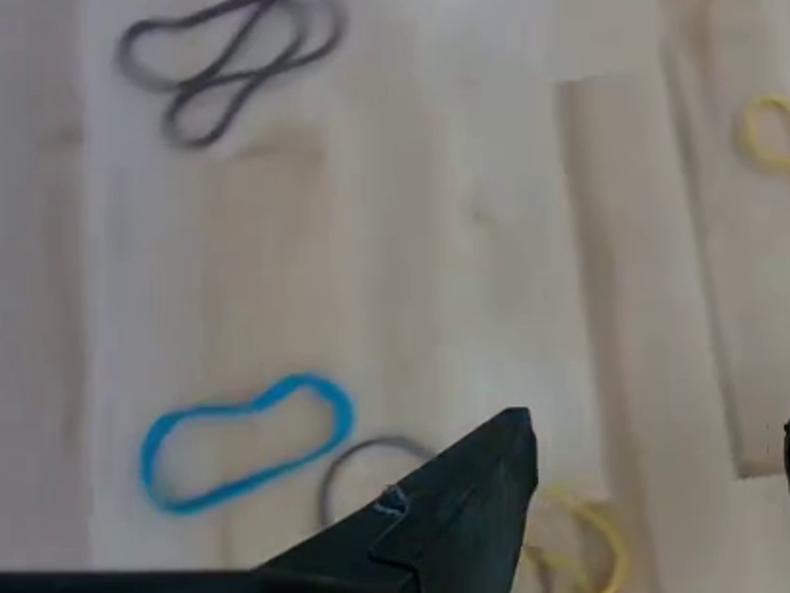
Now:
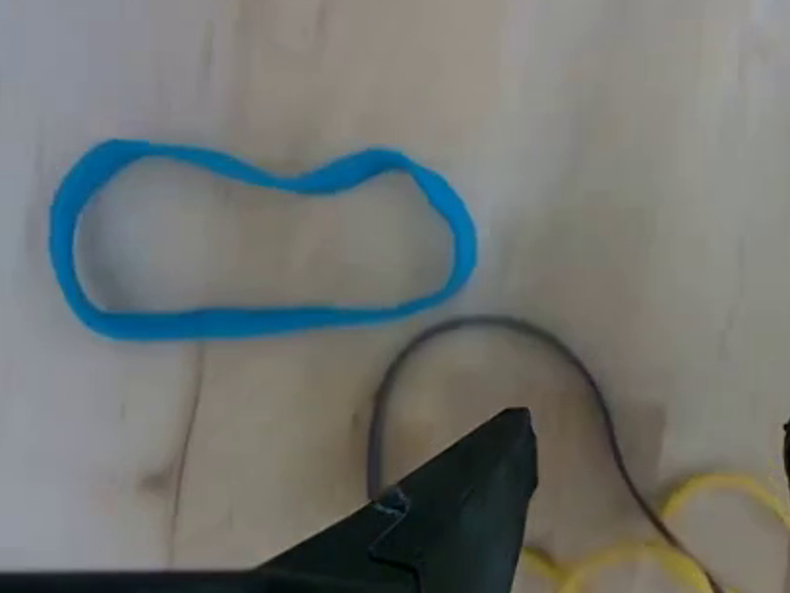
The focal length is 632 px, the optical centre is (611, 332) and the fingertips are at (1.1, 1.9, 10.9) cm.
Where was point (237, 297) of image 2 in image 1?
[235, 475]
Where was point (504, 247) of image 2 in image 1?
[368, 402]
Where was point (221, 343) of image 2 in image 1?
[231, 503]
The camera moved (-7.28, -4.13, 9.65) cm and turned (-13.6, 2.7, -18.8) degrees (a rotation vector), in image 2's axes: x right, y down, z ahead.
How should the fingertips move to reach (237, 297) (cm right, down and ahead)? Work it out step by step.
Same point in image 1: (235, 475)
Lens distortion: small
Without the rotation = (235, 475) rotated by (13.6, -2.7, 18.8) degrees = (192, 191)
Shift in y = 191 − 297 = -106 px
Pixels from centre = 191 − 332 = -141 px
Depth = (focal length × move down − pixels from centre × move ahead) ÷ shift = (632 × (-4.13) − (-141) × 9.65) ÷ (-106) = (-2610.16 − (-1360.65)) ÷ (-106) = -1249.51 ÷ (-106) = 11.8 cm
Right of the camera = (x − centre x) × depth ÷ focal length = (237 − 611) × 11.8 ÷ 632 = -7.0 cm
Down from the camera = (y − centre y) × depth ÷ focal length = (297 − 332) × 11.8 ÷ 632 = -0.7 cm
Offset = (right, down, depth) − fingertips = (-7.0, -0.7, 11.8) − (1.1, 1.9, 10.9) = (-8.1, -2.6, 0.9) cm
Is that point where the fingertips would close? no
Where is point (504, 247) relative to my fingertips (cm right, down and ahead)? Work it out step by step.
Same point in image 1: (368, 402)
Lens distortion: small
Without the rotation = (368, 402) rotated by (13.6, -2.7, 18.8) degrees = (344, 163)
Shift in x = 344 − 504 = -160 px
Pixels from centre = 344 − 611 = -267 px
Depth = (focal length × move right − pixels from centre × move ahead) ÷ shift = (632 × (-7.28) − (-267) × 9.65) ÷ (-160) = (-4600.96 − (-2576.55)) ÷ (-160) = -2024.41 ÷ (-160) = 12.7 cm
Right of the camera = (x − centre x) × depth ÷ focal length = (504 − 611) × 12.7 ÷ 632 = -2.2 cm
Down from the camera = (y − centre y) × depth ÷ focal length = (247 − 332) × 12.7 ÷ 632 = -1.7 cm
Offset = (right, down, depth) − fingertips = (-2.2, -1.7, 12.7) − (1.1, 1.9, 10.9) = (-3.3, -3.6, 1.8) cm
Is that point where the fingertips would close? no
